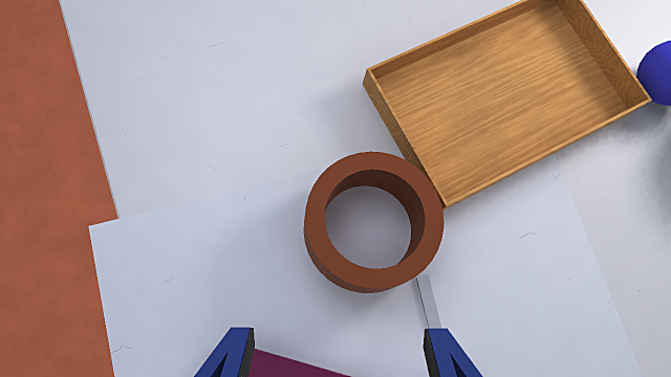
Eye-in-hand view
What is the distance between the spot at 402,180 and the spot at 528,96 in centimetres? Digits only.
17

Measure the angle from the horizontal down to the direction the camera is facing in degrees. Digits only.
74

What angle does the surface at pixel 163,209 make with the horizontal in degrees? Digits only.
6

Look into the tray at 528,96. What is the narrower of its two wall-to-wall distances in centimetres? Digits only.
13

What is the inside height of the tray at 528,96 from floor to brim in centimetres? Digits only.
3

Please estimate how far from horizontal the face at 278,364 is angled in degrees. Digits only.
0

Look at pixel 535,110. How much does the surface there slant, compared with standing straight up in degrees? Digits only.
90

